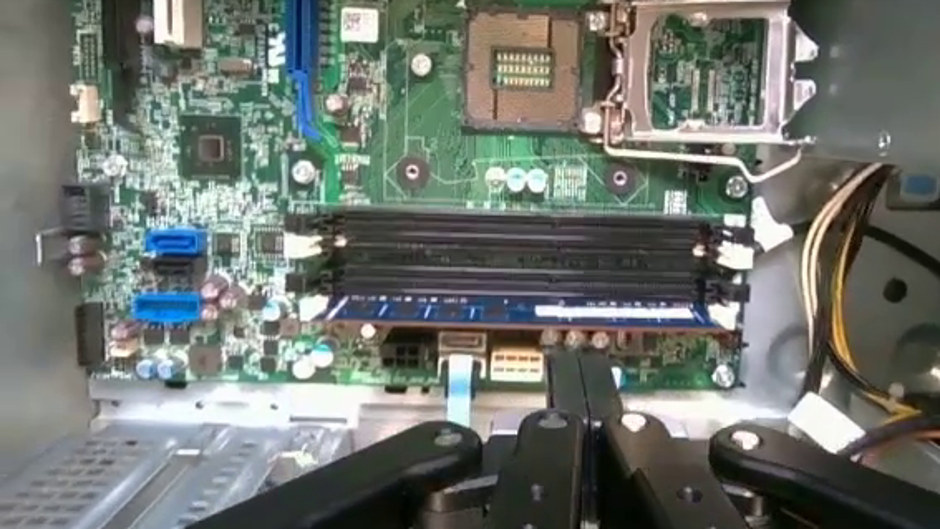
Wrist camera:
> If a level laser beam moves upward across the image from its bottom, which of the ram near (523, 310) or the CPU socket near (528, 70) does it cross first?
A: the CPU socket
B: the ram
B
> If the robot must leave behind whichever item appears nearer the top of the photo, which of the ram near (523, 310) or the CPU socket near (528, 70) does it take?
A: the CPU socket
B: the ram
B
